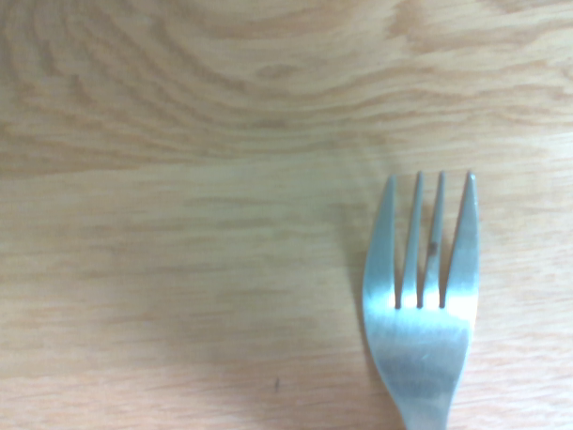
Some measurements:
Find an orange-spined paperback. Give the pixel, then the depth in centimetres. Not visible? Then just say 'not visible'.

not visible

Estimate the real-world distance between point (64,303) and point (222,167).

approx. 5.2 centimetres

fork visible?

yes

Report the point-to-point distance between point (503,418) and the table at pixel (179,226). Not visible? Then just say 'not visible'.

approx. 9.5 centimetres

